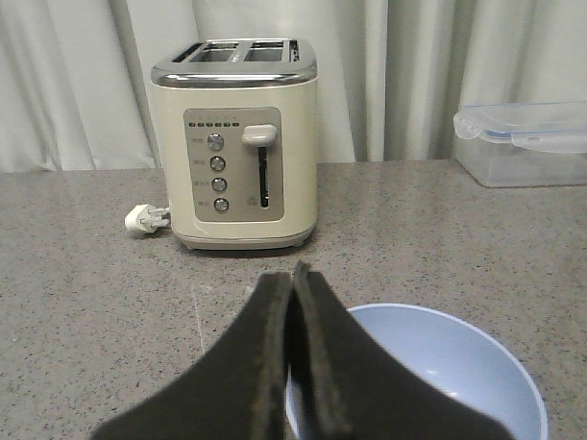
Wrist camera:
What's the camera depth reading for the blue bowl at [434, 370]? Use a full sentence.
Seen from the camera, the blue bowl at [434, 370] lies at a depth of 31.1 centimeters.
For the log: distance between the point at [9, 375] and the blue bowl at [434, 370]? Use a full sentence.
The 3D distance between the point at [9, 375] and the blue bowl at [434, 370] comes to 29.7 centimeters.
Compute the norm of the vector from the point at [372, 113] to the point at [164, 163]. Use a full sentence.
A straight line from the point at [372, 113] to the point at [164, 163] would be 34.0 centimeters long.
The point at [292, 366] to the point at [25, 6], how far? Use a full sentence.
Going straight from the point at [292, 366] to the point at [25, 6] covers 65.9 centimeters.
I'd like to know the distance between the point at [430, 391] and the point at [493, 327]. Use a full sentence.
The vector from the point at [430, 391] to the point at [493, 327] has a length of 34.4 centimeters.
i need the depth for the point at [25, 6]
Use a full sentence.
The estimated depth of the point at [25, 6] from the camera is 58.4 centimeters.
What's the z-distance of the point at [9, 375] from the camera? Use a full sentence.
The image puts the point at [9, 375] at a depth of 34.6 centimeters.
